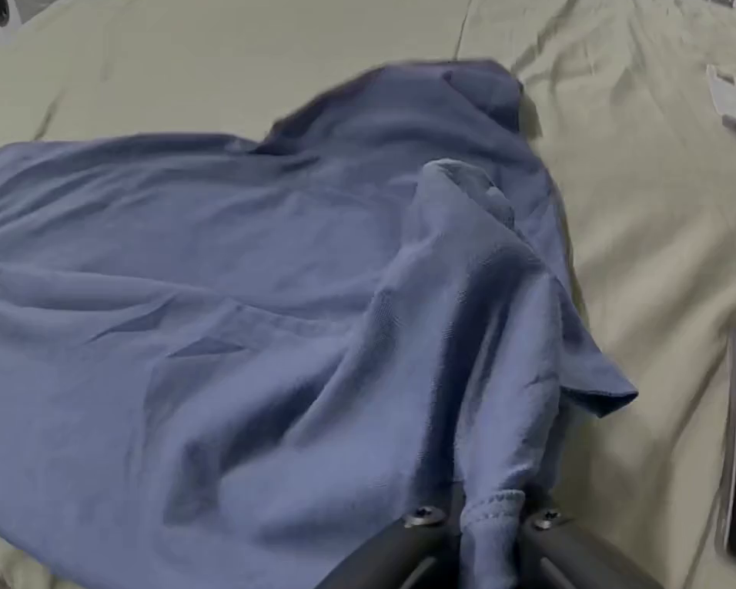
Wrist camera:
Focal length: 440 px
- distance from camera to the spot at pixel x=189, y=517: 186 mm
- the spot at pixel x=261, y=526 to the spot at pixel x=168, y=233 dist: 199 mm
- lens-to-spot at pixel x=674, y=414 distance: 190 mm
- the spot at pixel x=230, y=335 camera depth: 234 mm
